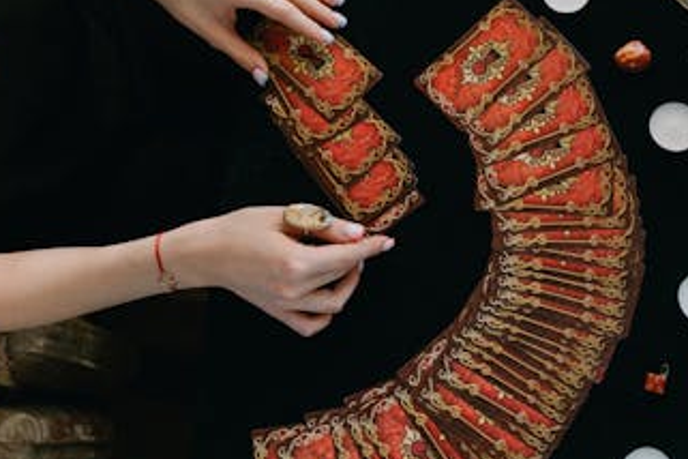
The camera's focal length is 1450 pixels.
longest side of the tarot card located at [599, 204]:
9.7 cm
